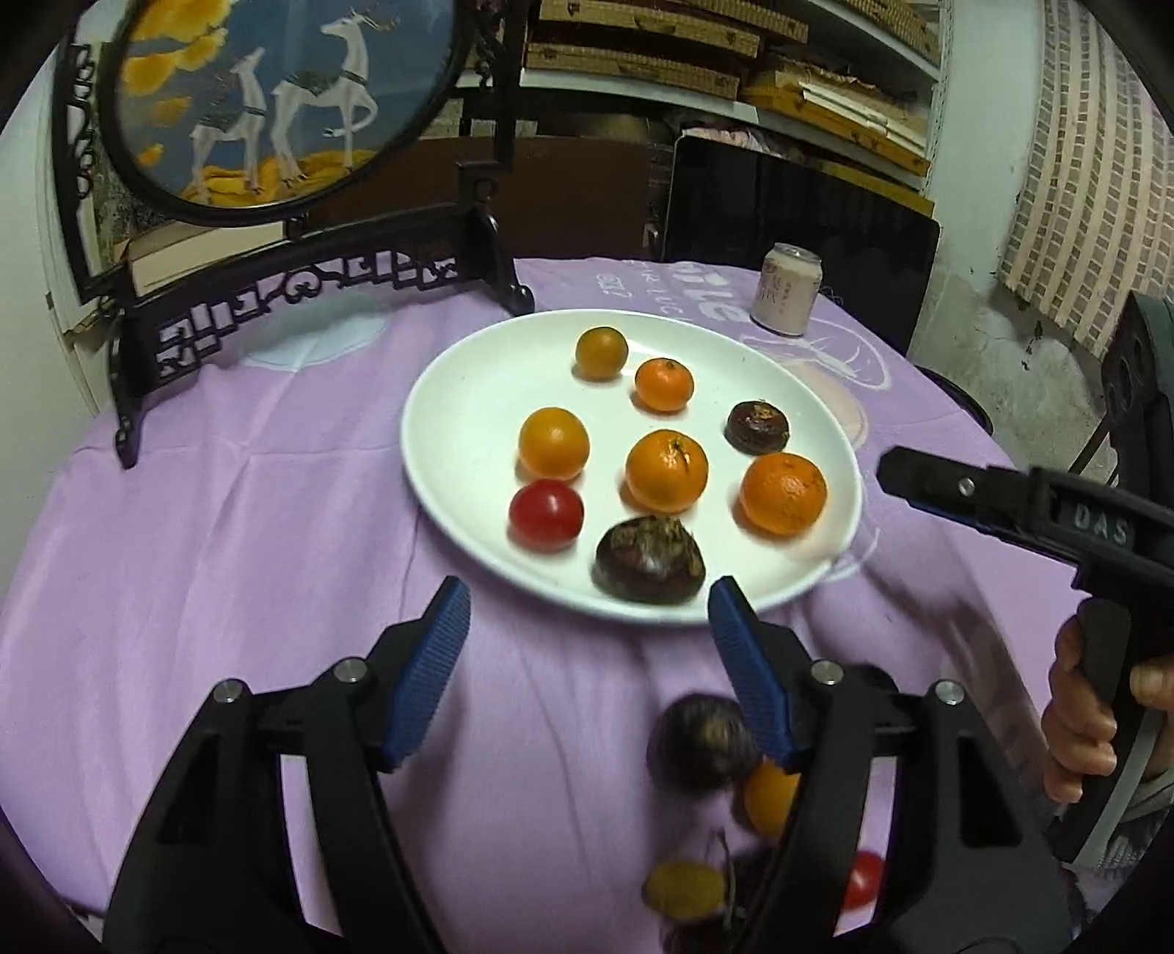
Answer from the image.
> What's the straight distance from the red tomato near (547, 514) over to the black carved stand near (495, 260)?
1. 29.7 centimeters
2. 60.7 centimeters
1.
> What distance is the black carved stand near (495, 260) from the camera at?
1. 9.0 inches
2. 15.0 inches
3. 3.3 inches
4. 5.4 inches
2.
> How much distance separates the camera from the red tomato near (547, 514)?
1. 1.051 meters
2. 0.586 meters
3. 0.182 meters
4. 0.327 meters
3.
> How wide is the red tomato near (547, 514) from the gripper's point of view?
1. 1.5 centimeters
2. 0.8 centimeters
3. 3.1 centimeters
3.
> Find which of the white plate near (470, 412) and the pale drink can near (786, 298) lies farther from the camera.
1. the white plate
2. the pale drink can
2.
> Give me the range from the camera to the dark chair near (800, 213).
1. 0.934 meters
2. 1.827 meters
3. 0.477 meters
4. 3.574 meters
1.
